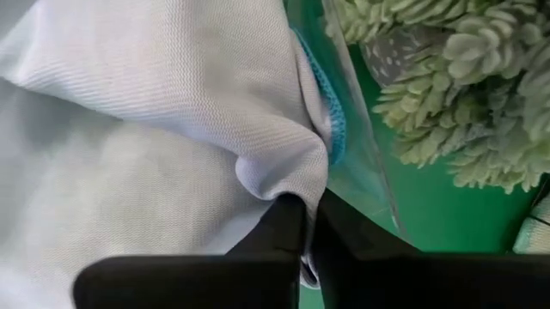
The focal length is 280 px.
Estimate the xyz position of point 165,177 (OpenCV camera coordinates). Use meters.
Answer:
(-0.043, 0.009, 0.111)

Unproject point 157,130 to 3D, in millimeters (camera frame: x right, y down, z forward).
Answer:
(-47, -10, 112)

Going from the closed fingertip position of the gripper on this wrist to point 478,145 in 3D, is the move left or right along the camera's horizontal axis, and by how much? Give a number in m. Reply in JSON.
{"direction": "right", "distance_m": 0.059}

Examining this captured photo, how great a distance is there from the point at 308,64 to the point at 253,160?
0.133 ft

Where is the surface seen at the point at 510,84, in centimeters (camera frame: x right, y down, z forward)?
(6.4, -1.9, 7.5)

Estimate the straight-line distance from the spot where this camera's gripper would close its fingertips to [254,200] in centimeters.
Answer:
1.9

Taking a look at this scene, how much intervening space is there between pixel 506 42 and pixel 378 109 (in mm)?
38

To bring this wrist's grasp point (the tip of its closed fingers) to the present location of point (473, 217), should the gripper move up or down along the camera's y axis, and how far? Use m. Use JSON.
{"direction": "down", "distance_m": 0.026}

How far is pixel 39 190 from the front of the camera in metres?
0.108

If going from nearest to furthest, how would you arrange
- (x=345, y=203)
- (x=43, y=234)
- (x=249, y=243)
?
1. (x=249, y=243)
2. (x=345, y=203)
3. (x=43, y=234)

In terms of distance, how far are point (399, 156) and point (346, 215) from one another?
0.139 ft

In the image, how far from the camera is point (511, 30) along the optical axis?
0.063 m

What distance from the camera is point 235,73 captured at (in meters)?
0.094

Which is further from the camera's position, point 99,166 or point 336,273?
point 99,166

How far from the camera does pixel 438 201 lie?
193 millimetres

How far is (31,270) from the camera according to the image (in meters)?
0.104

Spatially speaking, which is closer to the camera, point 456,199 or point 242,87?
point 242,87

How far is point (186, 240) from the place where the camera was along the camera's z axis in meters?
0.110

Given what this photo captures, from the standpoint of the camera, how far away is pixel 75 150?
111mm

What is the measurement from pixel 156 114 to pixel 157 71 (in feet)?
0.044

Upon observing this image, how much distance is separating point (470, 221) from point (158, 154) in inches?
8.32

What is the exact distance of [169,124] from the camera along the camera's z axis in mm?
93

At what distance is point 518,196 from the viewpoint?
0.648 feet

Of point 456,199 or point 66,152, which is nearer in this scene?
point 66,152

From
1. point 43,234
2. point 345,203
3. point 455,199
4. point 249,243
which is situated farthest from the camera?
point 455,199

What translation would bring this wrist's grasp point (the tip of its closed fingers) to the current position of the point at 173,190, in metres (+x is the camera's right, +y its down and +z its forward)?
(-0.051, -0.005, 0.001)
